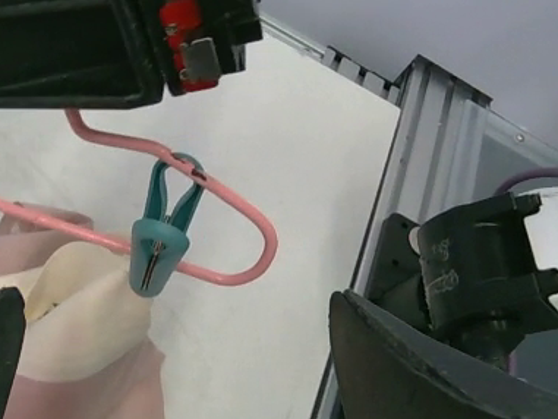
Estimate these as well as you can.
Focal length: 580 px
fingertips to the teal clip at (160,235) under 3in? Yes
